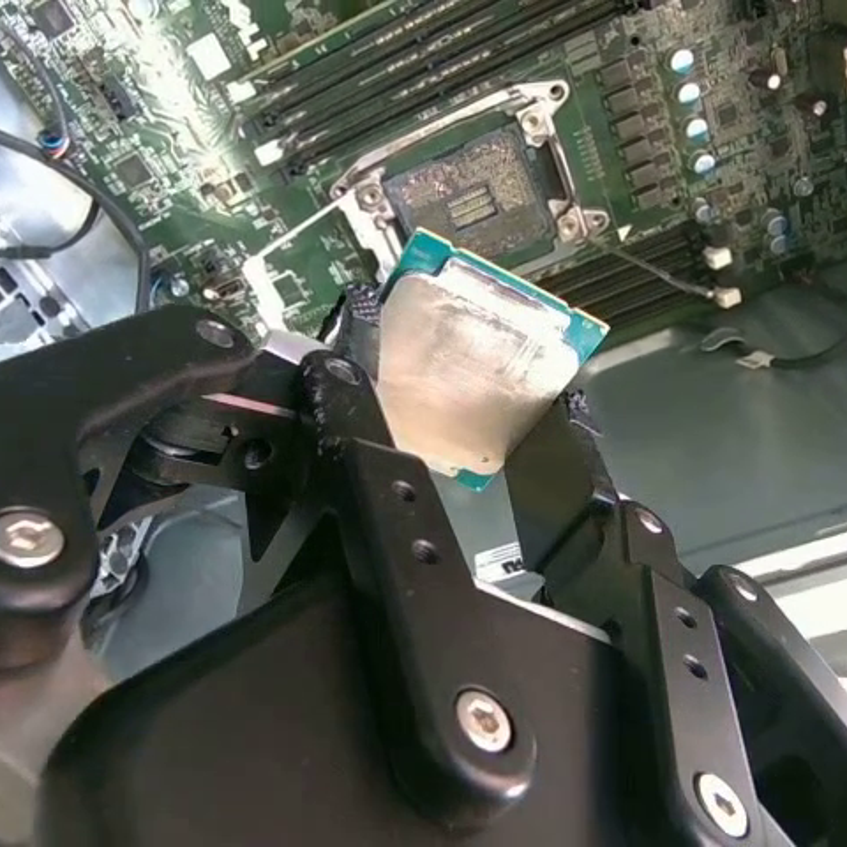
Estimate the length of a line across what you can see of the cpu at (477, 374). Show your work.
True span: about 4.0 cm
Edges: (380, 322), (543, 409)
Span in pixels = sqrt((543 - 380)^2 + (409 - 322)^2) = 185 px
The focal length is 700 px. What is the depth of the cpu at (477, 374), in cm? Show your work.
Distance from the camera = focal length * true span / span in pixels = 700 * 4.0 / 185 = 15.1 cm
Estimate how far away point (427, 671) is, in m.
0.06
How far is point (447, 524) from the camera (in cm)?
8.6
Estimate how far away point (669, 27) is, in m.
0.26
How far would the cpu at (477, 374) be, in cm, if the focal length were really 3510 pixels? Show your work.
Distance from the camera = focal length * true span / span in pixels = 3510 * 4.0 / 185 = 75.9 cm
